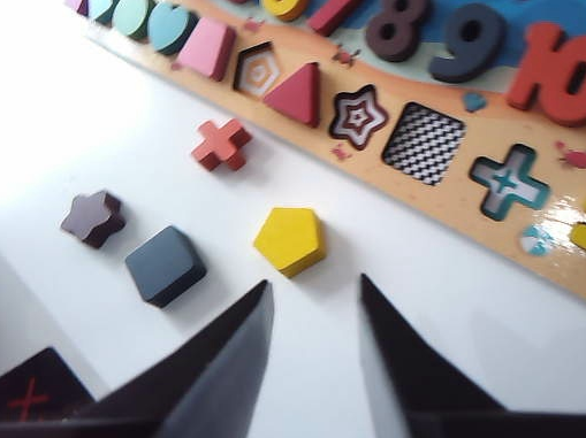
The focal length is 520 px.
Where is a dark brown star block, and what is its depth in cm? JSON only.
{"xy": [93, 219], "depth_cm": 29.1}
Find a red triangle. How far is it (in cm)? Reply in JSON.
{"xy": [294, 98], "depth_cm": 27.6}
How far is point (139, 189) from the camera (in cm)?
30.6
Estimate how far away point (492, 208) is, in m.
0.231
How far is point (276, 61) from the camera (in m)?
0.295
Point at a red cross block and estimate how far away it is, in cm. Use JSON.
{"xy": [219, 148], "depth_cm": 28.8}
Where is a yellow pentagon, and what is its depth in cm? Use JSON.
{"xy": [288, 240], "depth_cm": 25.1}
